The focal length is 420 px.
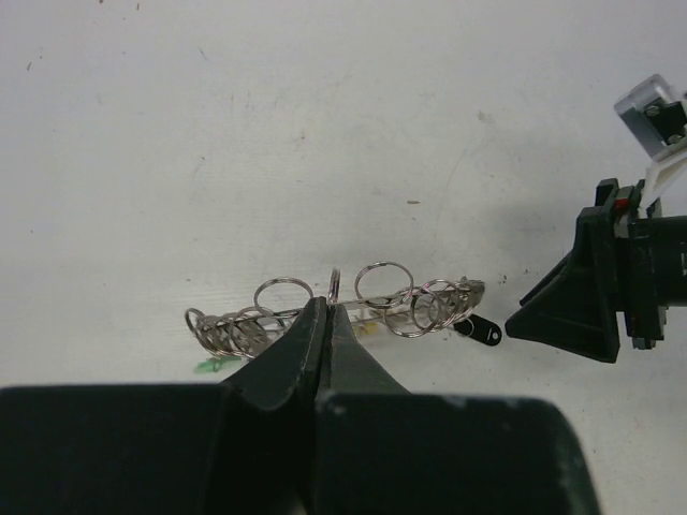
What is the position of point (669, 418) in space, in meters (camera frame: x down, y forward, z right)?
(0.145, 0.387, 0.305)

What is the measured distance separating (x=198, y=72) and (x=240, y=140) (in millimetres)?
86

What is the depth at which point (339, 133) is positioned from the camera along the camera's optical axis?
16.45 inches

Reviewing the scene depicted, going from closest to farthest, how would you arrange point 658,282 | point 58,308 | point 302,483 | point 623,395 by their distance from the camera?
point 302,483
point 658,282
point 58,308
point 623,395

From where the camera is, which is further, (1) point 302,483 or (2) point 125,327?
(2) point 125,327

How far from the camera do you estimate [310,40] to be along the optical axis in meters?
0.441

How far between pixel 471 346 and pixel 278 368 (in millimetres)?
328

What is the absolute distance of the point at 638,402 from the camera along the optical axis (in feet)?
1.271

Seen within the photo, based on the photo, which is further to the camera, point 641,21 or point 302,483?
point 641,21

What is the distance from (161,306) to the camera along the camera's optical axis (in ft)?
1.173

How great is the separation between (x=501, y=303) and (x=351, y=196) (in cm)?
17.3

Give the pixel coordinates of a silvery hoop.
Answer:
(380,306)

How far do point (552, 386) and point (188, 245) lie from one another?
352 millimetres

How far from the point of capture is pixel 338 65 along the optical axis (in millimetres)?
437

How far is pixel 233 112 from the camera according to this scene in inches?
16.13

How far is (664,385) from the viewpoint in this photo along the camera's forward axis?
0.395 metres

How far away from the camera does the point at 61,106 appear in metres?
0.391

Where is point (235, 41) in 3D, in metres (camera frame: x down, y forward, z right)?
(-0.227, 0.430, -0.108)
